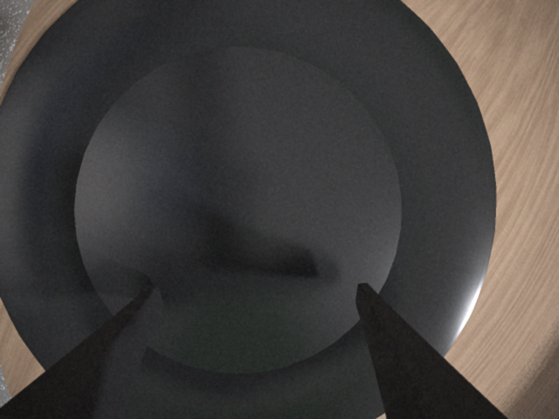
point x=451, y=26 observed depth (m) = 0.111
camera range to the plate at pixel x=243, y=195 (m) = 0.101
Euclidean point x=17, y=53–the plate at pixel x=243, y=195 (m) = 0.136
camera-nearest of point x=191, y=119 and point x=487, y=106 = point x=191, y=119
